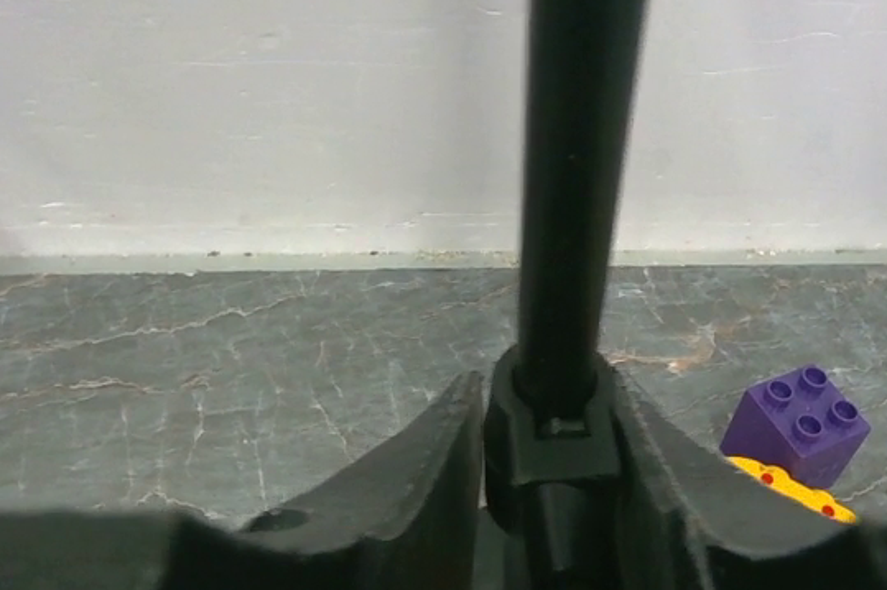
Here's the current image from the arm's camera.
### Teleop here, how wide is the purple block so I can set the jaws, in inches?
About 1.7 in.

